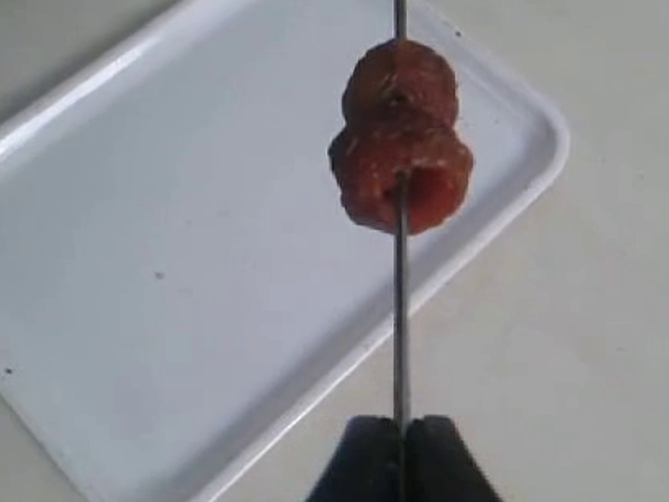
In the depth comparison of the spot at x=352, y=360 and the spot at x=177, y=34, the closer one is the spot at x=352, y=360.
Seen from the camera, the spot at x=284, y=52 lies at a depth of 40cm.
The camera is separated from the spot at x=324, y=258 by 35cm.
